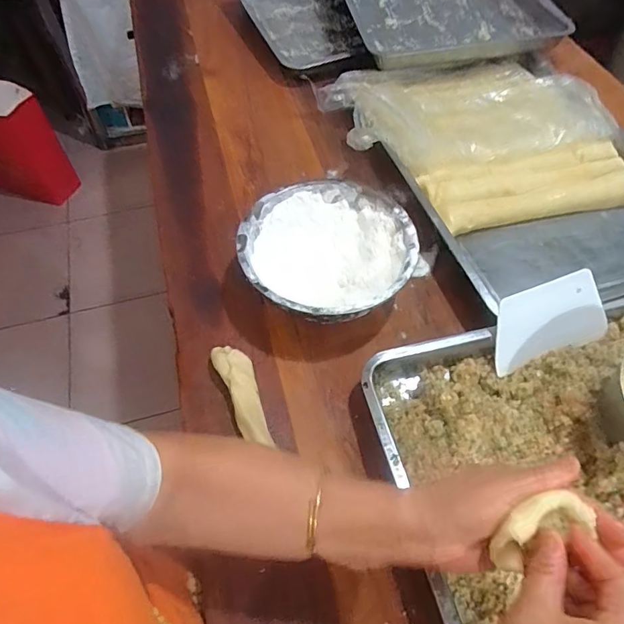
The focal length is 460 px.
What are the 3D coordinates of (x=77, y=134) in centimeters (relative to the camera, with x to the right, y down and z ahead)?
(-98.6, -74.5, 192.3)

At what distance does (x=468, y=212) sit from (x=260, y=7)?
2.427 ft

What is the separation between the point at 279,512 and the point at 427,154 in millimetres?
584

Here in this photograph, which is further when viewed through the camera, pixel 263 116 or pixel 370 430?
pixel 263 116

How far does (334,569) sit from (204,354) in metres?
0.29

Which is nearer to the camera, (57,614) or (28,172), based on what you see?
(57,614)

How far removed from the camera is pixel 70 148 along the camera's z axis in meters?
1.77

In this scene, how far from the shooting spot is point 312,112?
2.728ft

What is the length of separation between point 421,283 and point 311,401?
231 mm

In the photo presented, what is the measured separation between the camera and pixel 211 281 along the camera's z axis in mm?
649

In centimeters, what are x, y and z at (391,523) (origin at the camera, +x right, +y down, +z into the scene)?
(5.8, 15.5, 33.1)

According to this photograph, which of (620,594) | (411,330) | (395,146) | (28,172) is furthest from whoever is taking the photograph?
(28,172)

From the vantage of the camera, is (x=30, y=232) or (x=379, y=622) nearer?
(x=379, y=622)

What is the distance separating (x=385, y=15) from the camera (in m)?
0.94

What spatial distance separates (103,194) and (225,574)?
1627 millimetres

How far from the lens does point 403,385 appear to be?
55.1cm

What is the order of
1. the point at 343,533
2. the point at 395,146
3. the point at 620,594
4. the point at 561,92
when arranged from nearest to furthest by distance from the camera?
the point at 620,594 < the point at 343,533 < the point at 395,146 < the point at 561,92

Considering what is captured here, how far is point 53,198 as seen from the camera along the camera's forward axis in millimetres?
1682

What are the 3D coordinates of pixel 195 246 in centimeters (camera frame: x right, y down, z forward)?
(-17.9, -10.1, 70.1)

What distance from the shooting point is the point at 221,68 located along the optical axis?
944 mm

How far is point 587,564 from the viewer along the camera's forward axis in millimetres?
286

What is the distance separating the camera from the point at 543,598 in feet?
0.90

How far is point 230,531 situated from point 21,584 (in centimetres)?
17.5
